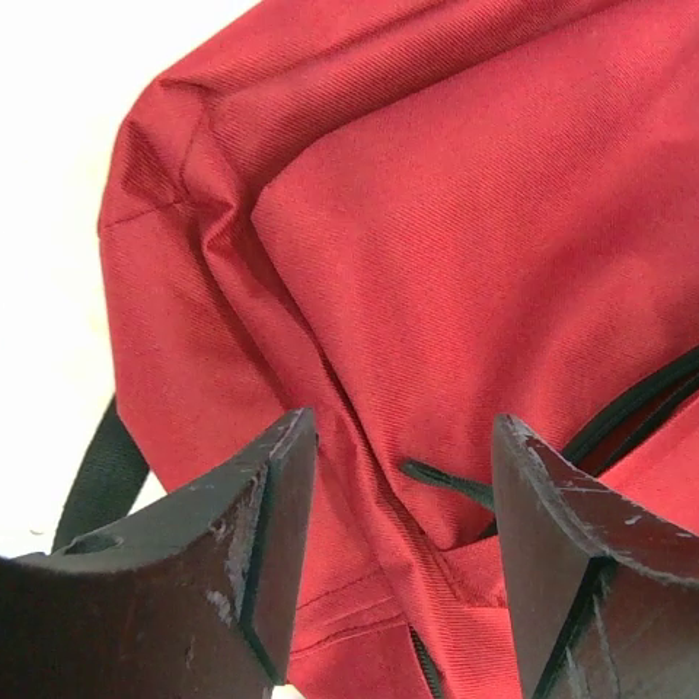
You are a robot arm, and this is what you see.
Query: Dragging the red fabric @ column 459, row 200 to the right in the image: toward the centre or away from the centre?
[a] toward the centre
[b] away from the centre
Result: b
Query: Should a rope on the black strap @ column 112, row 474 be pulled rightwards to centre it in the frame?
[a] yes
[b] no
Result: a
